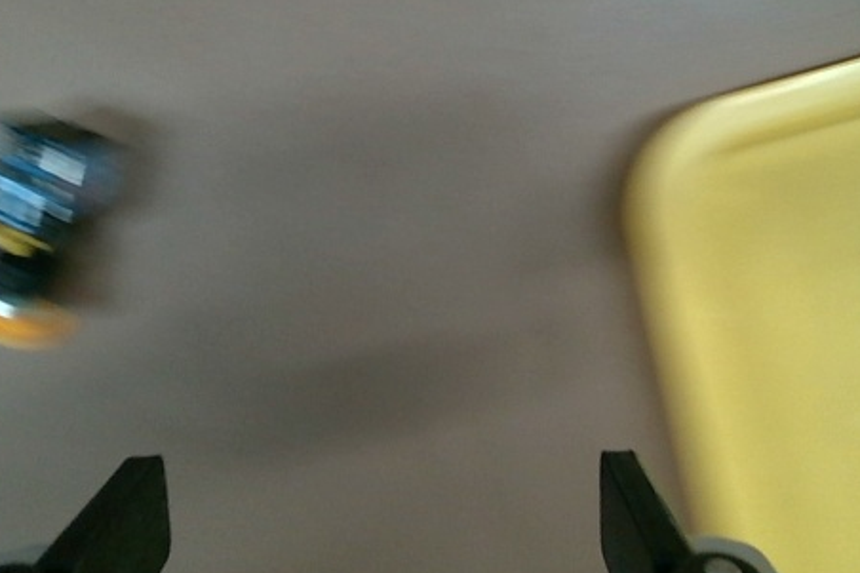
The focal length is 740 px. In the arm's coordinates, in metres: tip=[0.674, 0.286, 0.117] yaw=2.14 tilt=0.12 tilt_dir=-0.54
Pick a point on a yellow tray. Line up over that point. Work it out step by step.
Yellow tray: pixel (832, 221)
Where the gripper would land: (433, 304)
Offset right in the picture ≈ 0.143 m
Offset up in the picture ≈ 0.033 m
Picture right, in the arm's axes = (cos(yaw), sin(yaw)) = (cos(2.14), sin(2.14)) = (-0.539, 0.842)
Picture up, in the arm's axes = (-sin(yaw), cos(yaw)) = (-0.842, -0.539)
Move = offset right · picture right + offset up · picture up = 0.143 · (-0.539, 0.842) + 0.033 · (-0.842, -0.539) = (-0.105, 0.103) m
Goal = tip + move = (0.674, 0.286) + (-0.105, 0.103) = (0.569, 0.389) m
Length of the move = √((-0.105)² + 0.103²) = 0.147 m
Lined up already (within 0.02 m)? 0.147 ≥ 0.02, so no
